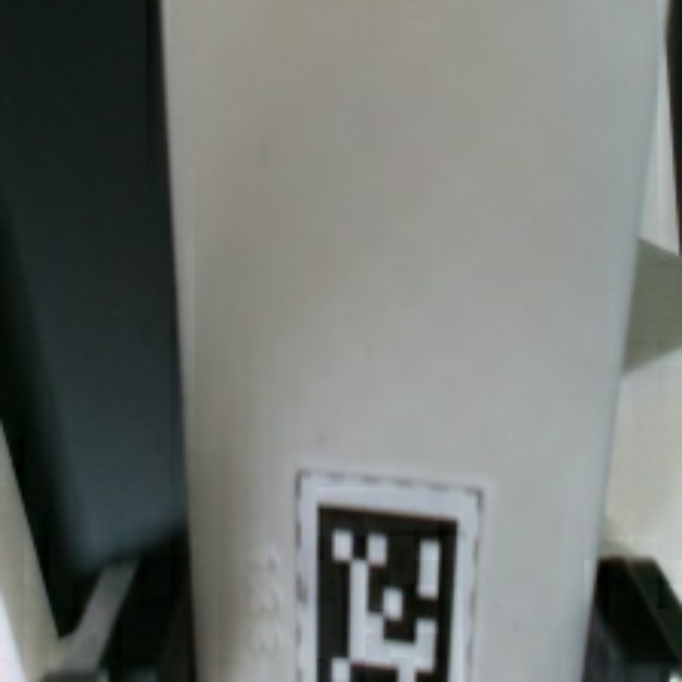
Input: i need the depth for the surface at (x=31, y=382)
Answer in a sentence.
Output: That's 280 millimeters.
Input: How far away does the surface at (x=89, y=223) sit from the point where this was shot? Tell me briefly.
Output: Roughly 266 millimeters.
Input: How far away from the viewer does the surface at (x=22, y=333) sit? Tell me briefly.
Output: About 275 millimeters.
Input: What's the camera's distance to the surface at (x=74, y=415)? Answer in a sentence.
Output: That's 282 millimeters.
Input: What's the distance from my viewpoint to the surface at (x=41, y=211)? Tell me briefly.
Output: 265 millimeters.
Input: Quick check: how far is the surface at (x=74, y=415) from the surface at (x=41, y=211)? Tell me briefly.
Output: Roughly 68 millimeters.
